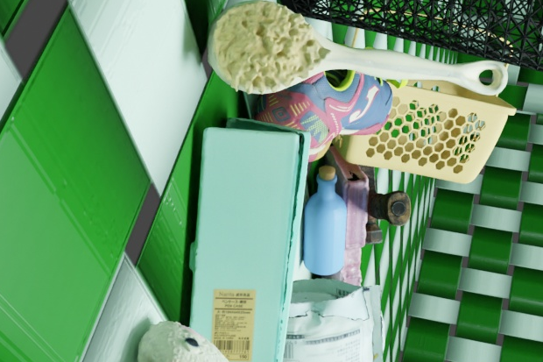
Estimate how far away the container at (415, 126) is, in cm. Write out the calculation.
Endpoints: (338, 138), (485, 164)
Real span ≈ 16.7 cm
Span in pixels = sqrt((485 - 338)^2 + (164 - 138)^2) = 149 px
Focal length ≈ 800 px
Depth = focal length * real span / span in pixels = 800 * 16.7 / 149 = 89.7 cm
